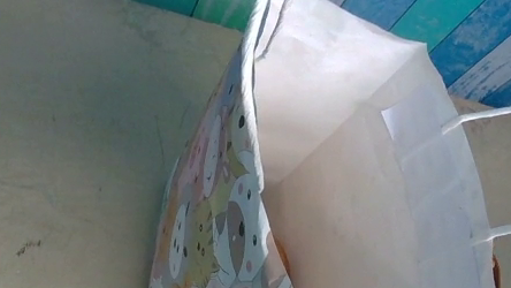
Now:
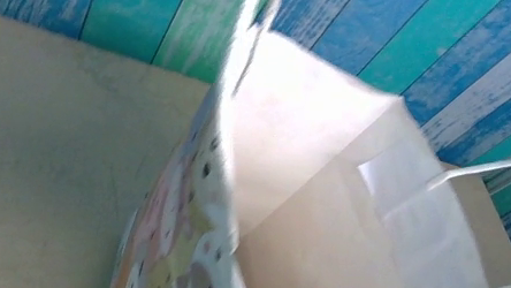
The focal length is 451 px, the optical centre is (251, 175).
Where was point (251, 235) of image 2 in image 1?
[288, 177]
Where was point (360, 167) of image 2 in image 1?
[383, 113]
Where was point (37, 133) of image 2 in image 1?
[88, 87]
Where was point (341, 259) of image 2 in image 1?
[367, 202]
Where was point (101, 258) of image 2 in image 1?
[151, 201]
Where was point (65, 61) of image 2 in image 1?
[110, 17]
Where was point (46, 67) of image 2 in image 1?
[93, 24]
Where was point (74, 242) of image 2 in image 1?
[126, 187]
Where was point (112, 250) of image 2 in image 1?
[160, 194]
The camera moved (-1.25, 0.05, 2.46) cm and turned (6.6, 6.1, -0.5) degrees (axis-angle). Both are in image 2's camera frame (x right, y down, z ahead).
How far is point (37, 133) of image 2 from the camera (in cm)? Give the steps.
Same point in image 1: (88, 87)
Lens distortion: small
With the camera's turn undone = (88, 87) rotated by (-6.6, -6.1, 0.5) degrees = (35, 136)
Parallax in y = 136 - 133 = 3 px, too small to triangulate
Estimated depth: about 44.7 cm
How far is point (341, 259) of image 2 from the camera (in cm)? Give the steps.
Same point in image 1: (367, 202)
Lens distortion: small
With the camera's turn undone = (367, 202) rotated by (-6.6, -6.1, 0.5) degrees = (318, 254)
Parallax in x = 318 - 341 = -23 px
Pixels from centre = 318 - 251 = 67 px
Depth = (focal length * move right - pixels from centre * move ahead) / parallax = (451 * (-1.25) - 67 * 2.46) / (-23) = (-563.75 - 164.82) / (-23) = -728.57 / (-23) = 31.7 cm
